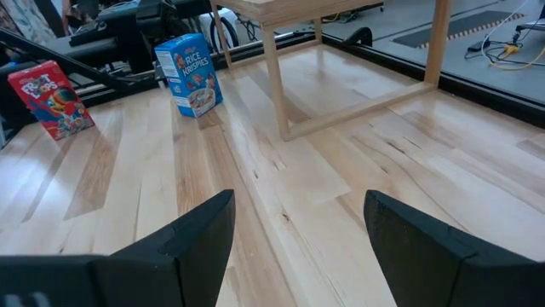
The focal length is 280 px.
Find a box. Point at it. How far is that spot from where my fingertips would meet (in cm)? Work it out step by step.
Where the fingertips would meet: pixel (301, 203), depth ≈ 10.9 cm
Box: pixel (184, 59), depth ≈ 43.9 cm
Forward = object depth - fingertip depth = 43.9 - 10.9 = 33.0 cm
Right of the fingertips ≈ -15.5 cm
Down from the fingertips ≈ -17.4 cm
Straight-line distance = √(forward² + right² + down²) = √(33.0² + (-15.5)² + (-17.4)²) = 40.4 cm
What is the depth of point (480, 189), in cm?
25.3
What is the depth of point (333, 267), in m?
0.218
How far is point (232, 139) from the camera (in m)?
0.409
